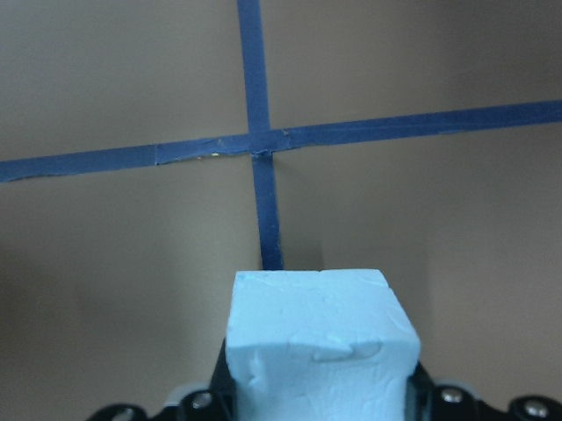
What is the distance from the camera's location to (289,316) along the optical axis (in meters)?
0.143

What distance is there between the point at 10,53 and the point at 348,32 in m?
0.158

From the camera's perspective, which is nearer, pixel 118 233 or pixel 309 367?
pixel 309 367

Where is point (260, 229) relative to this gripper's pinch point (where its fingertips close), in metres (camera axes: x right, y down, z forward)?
(-0.023, -0.049, 0.036)

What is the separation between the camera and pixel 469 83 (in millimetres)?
186

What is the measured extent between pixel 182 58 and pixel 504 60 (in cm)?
14.7

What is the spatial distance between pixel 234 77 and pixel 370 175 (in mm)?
78

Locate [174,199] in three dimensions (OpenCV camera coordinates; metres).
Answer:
(-0.052, -0.005, 0.196)

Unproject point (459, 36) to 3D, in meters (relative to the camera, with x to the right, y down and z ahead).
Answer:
(0.080, -0.079, 0.184)

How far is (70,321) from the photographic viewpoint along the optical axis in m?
0.204

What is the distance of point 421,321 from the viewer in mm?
199

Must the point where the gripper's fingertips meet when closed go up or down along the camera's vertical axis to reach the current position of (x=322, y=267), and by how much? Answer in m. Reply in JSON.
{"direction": "up", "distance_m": 0.030}

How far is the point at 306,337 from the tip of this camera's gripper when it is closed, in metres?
0.034

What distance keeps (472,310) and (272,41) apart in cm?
15.9

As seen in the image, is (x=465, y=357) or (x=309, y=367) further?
(x=465, y=357)

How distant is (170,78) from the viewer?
19.0 cm

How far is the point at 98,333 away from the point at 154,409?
0.158ft

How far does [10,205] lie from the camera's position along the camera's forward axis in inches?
7.81

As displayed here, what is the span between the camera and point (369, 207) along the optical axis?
193 millimetres

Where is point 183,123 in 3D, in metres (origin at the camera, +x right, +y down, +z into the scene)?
(-0.046, -0.041, 0.192)

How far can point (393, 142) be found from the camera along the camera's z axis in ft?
0.623

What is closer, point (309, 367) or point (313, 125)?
point (309, 367)

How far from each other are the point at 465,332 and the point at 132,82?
199 mm

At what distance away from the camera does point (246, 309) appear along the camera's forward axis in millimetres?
147

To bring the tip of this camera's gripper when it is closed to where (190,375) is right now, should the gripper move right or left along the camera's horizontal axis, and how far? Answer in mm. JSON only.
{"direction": "left", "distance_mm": 58}
